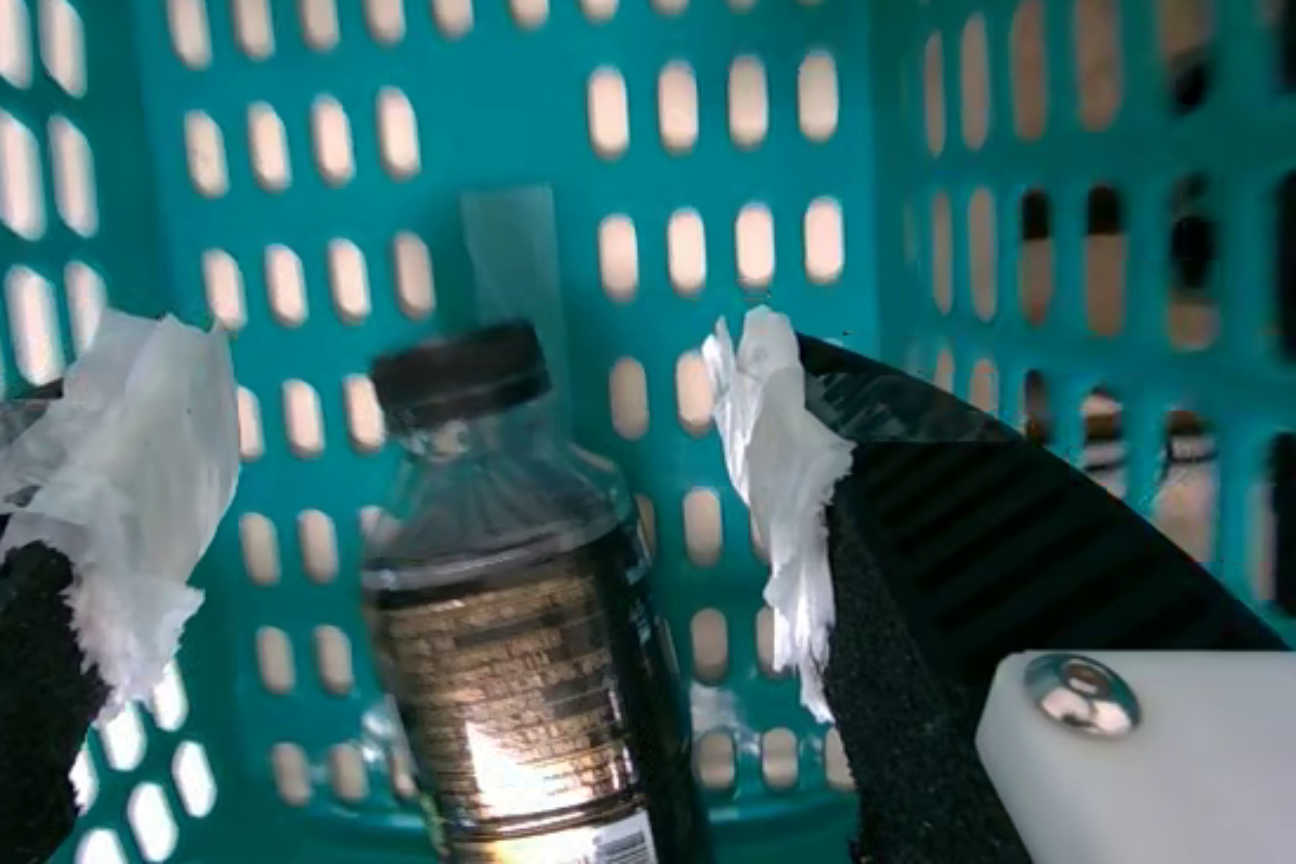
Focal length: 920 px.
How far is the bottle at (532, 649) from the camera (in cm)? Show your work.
True size ≈ 6.1 cm
Endpoints: (385, 686), (658, 618)
Apparent size = √((658 - 385)² + (686 - 618)²) = 281 px
Distance = focal length × true size / apparent size = 920 × 6.1 / 281 = 20.0 cm
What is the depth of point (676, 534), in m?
0.257
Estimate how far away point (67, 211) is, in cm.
21.8
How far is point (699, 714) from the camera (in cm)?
26.4
